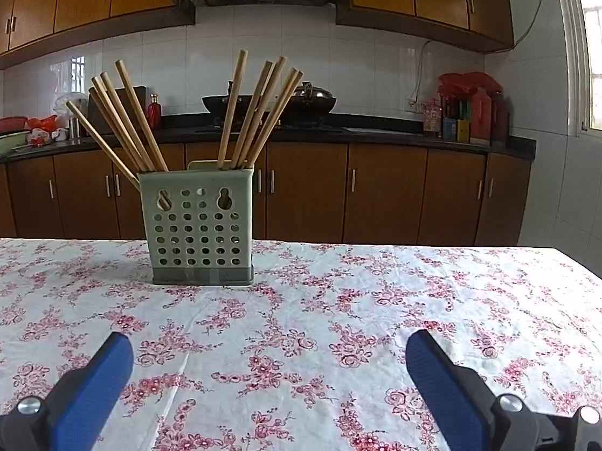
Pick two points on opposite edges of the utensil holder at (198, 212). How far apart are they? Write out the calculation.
Actual size ~ 12.8 cm
Edge pixels: (144, 222), (251, 222)
Size in pixels = 251 - 144 = 107 px
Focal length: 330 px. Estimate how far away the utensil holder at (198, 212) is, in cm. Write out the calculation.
Depth = focal length * actual size / size in pixels = 330 * 12.8 / 107 = 39.5 cm
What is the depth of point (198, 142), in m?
1.444
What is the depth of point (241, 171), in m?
0.349
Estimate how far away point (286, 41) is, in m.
1.770
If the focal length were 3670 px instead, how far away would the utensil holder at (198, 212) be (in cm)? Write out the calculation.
Depth = focal length * actual size / size in pixels = 3670 * 12.8 / 107 = 439.0 cm
